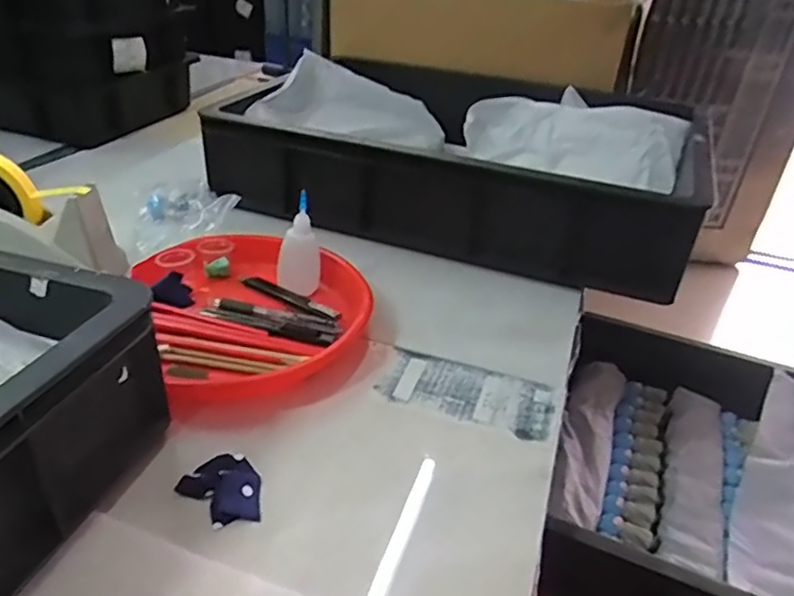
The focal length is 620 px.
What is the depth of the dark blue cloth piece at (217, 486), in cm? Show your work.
Edge pixels: (173, 488), (261, 488)
Real size ≈ 6.1 cm
Size in pixels = 261 - 173 = 88 px
Distance from the camera = focal length * real size / size in pixels = 620 * 6.1 / 88 = 43.0 cm
